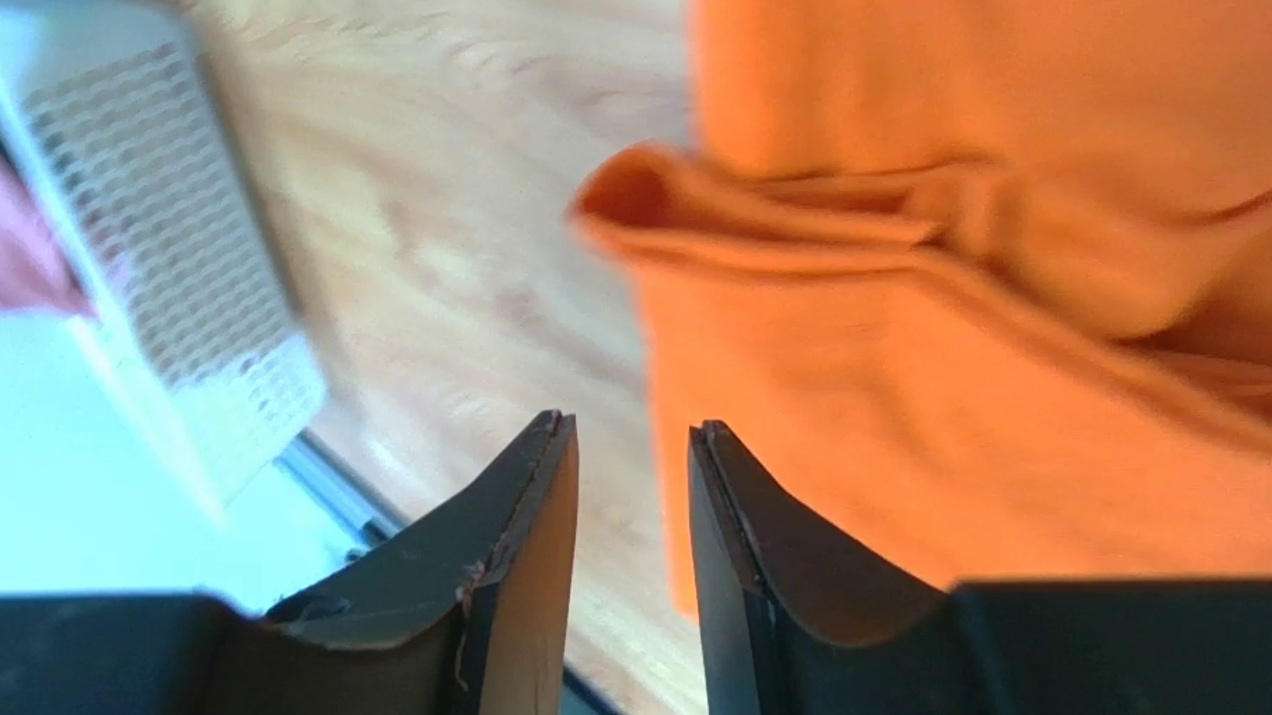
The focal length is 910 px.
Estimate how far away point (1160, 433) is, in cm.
17.6
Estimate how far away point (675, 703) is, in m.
0.456
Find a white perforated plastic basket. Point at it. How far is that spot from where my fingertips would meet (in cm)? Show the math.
Where the fingertips would meet: pixel (627, 421), depth ≈ 14.9 cm
White perforated plastic basket: pixel (86, 69), depth ≈ 44.1 cm
Ahead = object depth − fingertip depth = 44.1 − 14.9 = 29.2 cm
Right of the fingertips ≈ -26.8 cm
Down from the fingertips ≈ -13.9 cm
Distance = √(ahead² + right² + down²) = √(29.2² + (-26.8)² + (-13.9)²) = 42.0 cm
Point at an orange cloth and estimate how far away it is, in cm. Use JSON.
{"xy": [1082, 261], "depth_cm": 17.8}
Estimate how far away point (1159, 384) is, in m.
0.174
